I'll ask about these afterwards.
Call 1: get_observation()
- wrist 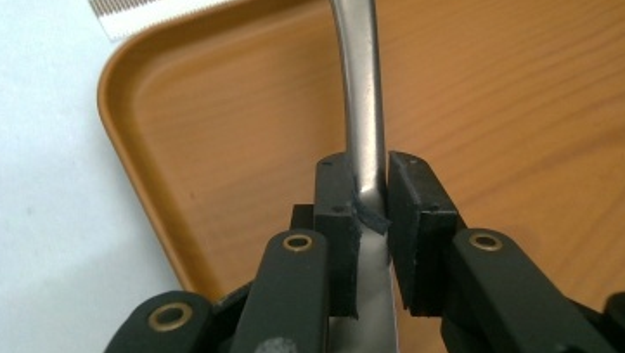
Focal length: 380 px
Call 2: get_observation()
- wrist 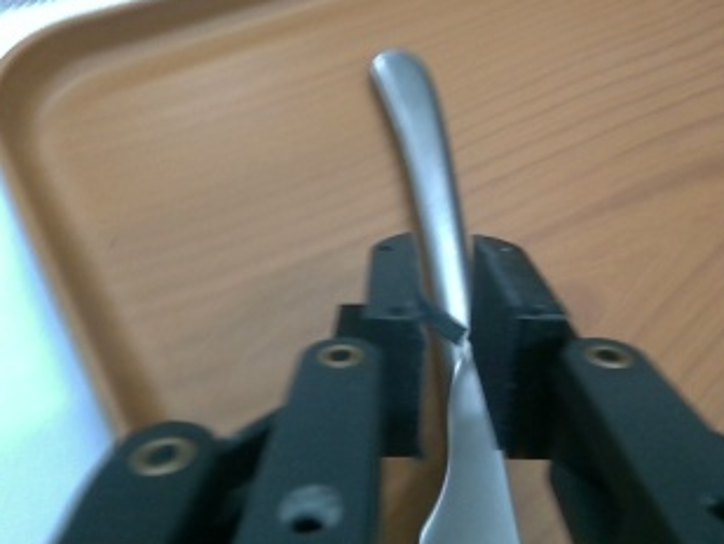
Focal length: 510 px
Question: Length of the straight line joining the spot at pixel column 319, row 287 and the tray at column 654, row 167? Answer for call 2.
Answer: 11.6 centimetres

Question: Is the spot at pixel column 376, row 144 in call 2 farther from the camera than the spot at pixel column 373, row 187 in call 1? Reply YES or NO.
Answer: YES

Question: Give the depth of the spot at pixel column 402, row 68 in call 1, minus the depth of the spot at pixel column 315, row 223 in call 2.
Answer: 2.9 centimetres

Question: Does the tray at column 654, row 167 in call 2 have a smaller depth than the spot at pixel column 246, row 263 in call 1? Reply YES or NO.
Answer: NO

